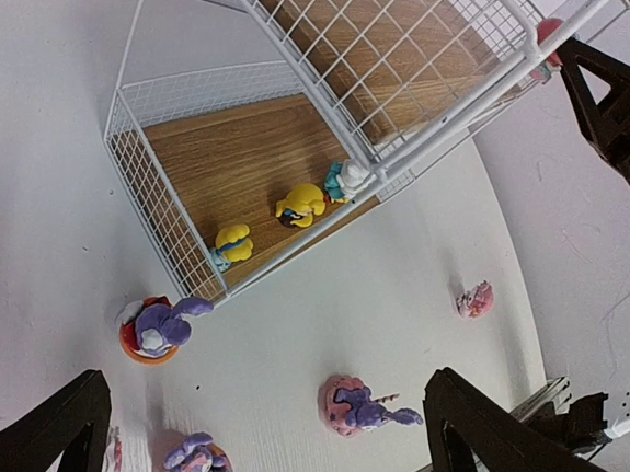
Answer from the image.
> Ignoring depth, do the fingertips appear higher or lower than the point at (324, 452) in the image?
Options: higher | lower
higher
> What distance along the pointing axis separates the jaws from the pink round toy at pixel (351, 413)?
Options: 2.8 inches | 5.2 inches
5.2 inches
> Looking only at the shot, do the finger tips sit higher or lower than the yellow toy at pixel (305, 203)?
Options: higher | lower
lower
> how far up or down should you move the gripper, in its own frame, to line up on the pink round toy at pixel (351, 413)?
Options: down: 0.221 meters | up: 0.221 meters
down: 0.221 meters
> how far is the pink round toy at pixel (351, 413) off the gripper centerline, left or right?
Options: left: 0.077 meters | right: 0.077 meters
right: 0.077 meters
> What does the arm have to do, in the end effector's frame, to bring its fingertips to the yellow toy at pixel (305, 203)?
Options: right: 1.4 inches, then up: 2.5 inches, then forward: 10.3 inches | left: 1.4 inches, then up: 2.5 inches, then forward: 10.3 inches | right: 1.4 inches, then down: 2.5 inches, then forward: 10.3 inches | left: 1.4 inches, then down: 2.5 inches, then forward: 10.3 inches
right: 1.4 inches, then down: 2.5 inches, then forward: 10.3 inches
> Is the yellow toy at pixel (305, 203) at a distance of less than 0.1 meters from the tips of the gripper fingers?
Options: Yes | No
No
